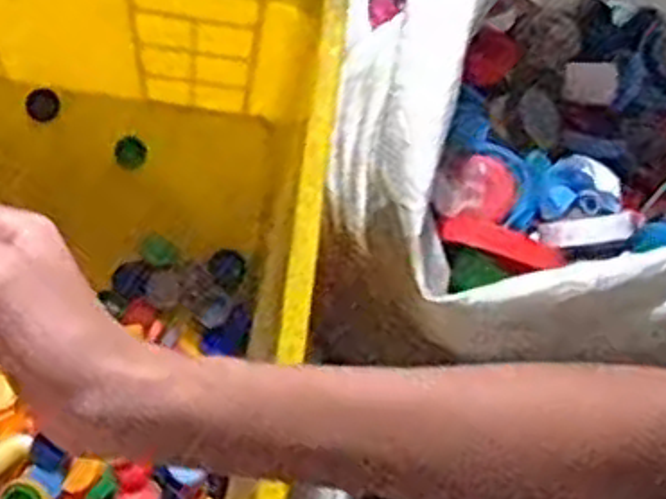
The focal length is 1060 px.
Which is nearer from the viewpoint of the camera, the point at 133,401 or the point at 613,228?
the point at 133,401

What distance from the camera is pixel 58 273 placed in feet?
1.379

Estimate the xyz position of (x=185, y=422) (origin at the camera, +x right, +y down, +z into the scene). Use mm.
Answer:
(-59, 69, 426)

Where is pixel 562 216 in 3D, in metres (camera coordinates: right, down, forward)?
(0.167, -0.025, 0.792)

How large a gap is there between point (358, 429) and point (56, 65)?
1.943 ft

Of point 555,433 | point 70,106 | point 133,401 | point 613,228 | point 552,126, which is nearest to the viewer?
point 133,401

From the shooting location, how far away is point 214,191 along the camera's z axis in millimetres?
1003

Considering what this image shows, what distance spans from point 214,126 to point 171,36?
0.156 m

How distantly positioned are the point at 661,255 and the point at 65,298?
0.419m

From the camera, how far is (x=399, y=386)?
1.504ft

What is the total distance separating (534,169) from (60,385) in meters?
0.502

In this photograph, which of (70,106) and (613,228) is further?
(70,106)

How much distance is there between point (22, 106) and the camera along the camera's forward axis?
97.5 cm

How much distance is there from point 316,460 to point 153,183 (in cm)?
59.7

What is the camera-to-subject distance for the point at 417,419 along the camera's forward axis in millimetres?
455

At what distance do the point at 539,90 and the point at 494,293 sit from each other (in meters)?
0.274

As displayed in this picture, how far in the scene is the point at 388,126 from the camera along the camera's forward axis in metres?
0.671

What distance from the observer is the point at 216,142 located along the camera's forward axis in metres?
0.987

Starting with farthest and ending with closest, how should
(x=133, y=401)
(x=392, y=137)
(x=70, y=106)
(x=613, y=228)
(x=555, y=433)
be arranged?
1. (x=70, y=106)
2. (x=613, y=228)
3. (x=392, y=137)
4. (x=555, y=433)
5. (x=133, y=401)

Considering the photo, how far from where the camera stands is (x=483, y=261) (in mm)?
706

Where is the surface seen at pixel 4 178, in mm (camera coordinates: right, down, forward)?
(-318, -68, 1010)

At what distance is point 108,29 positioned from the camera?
2.756 feet

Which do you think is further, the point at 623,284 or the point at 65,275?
the point at 623,284
